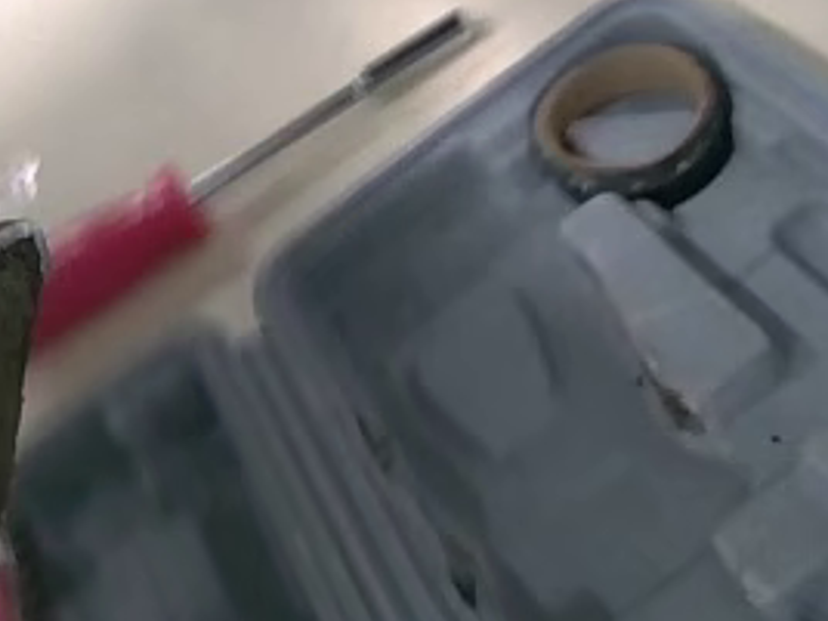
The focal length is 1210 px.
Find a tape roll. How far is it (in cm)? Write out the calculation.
Pixel: (625, 72)
Endpoints: (532, 125), (727, 125)
Size in the image = 727 − 532 = 195 px
Actual size ≈ 4.2 cm
Distance from the camera = focal length × actual size / size in the image = 1210 × 4.2 / 195 = 26.1 cm
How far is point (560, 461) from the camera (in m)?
0.218
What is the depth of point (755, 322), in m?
0.215
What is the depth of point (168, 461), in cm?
26.4
